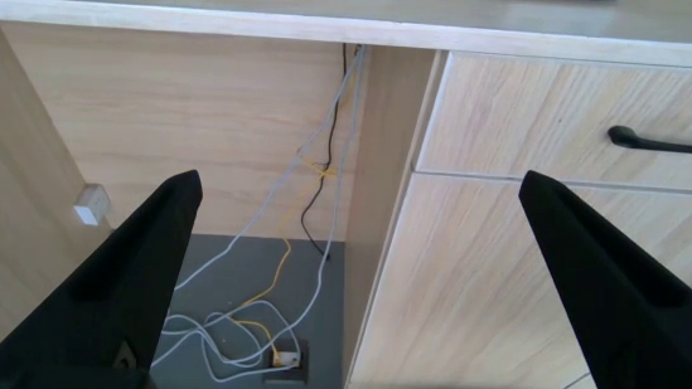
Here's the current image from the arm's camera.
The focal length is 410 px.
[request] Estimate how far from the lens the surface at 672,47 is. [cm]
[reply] 28.8 centimeters
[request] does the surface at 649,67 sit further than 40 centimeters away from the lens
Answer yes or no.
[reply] No
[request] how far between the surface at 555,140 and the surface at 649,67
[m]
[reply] 0.078 meters
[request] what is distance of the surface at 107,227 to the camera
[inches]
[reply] 52.4 inches
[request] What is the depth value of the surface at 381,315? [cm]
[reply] 62.1 centimeters
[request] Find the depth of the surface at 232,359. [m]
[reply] 1.140 meters
